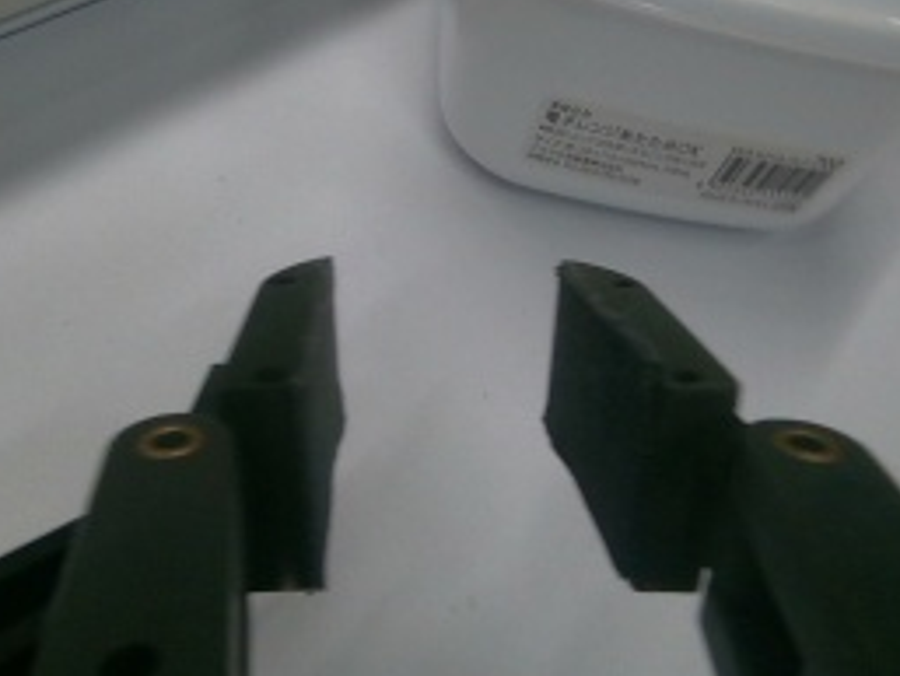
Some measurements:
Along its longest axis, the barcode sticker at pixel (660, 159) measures 0.066m.
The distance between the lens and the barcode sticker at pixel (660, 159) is 0.168m.
